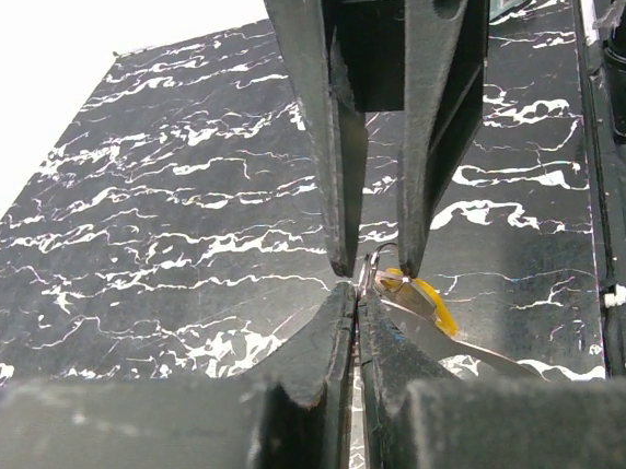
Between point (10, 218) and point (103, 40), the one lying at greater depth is point (103, 40).
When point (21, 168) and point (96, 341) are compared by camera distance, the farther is point (21, 168).
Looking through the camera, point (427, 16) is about 0.126 m away.
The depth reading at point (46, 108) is 0.749 m.
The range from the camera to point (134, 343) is 0.425 m.
